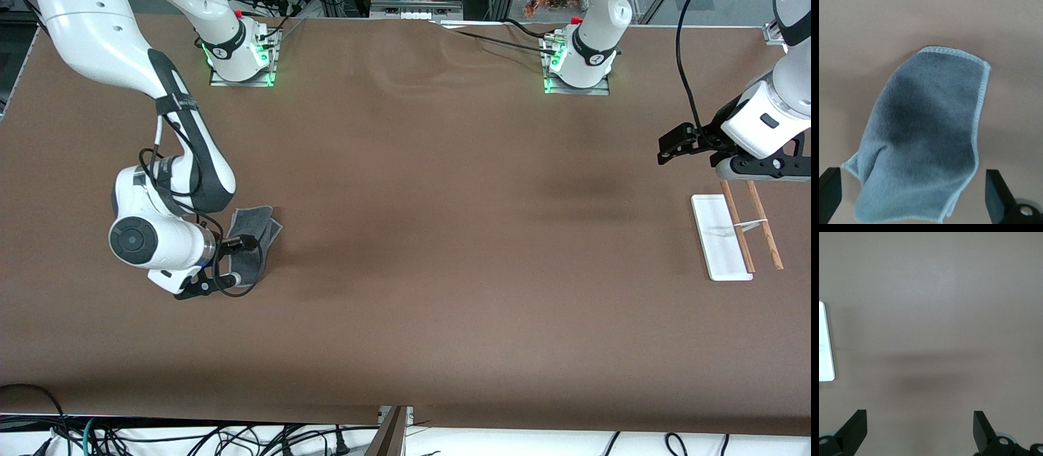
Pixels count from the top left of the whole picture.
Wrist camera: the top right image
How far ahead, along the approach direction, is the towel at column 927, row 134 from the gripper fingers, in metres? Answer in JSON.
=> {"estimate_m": 0.086}
